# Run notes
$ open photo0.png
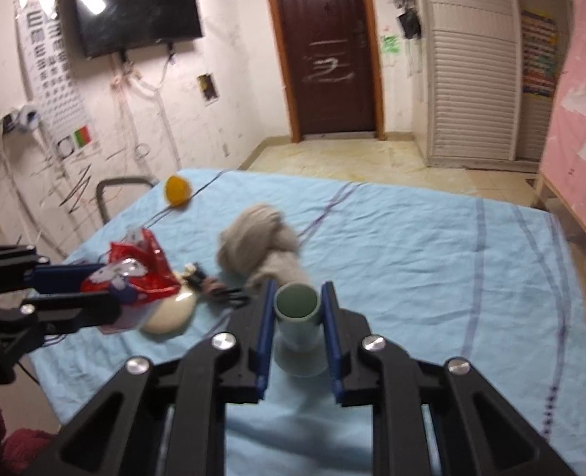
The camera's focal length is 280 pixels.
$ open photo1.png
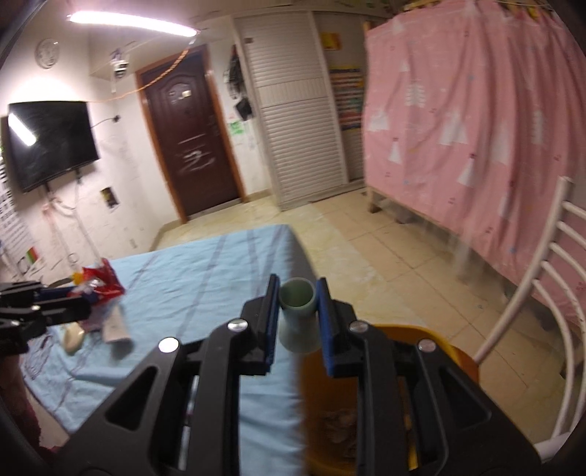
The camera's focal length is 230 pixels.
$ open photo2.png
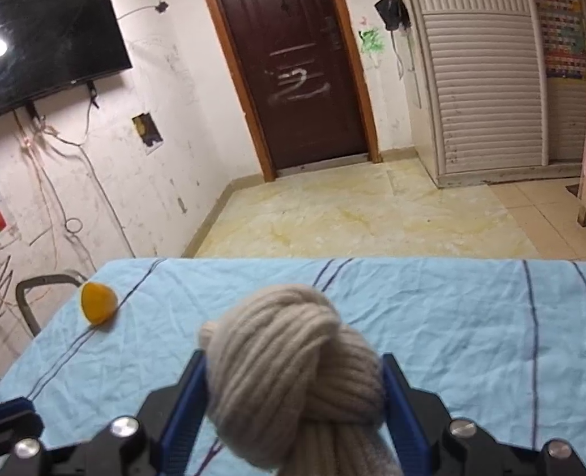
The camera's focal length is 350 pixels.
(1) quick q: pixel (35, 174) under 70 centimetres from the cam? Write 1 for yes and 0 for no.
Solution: 0
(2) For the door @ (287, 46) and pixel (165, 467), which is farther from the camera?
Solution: door @ (287, 46)
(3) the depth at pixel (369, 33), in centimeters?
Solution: 205.4
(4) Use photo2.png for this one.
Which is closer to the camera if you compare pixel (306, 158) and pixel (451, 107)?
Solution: pixel (451, 107)
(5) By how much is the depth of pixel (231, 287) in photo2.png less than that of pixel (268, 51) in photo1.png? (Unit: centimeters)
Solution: 123.5
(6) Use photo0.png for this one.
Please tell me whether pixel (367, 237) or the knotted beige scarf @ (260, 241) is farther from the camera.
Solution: pixel (367, 237)
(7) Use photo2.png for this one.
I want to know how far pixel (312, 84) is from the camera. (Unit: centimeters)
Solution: 239.0
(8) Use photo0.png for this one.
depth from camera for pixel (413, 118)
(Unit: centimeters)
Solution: 222.4
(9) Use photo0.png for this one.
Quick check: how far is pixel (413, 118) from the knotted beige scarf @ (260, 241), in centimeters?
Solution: 254.8
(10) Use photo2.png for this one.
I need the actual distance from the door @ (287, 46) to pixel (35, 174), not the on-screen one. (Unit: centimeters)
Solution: 193.1
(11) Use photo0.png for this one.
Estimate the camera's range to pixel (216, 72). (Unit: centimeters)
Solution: 176.2
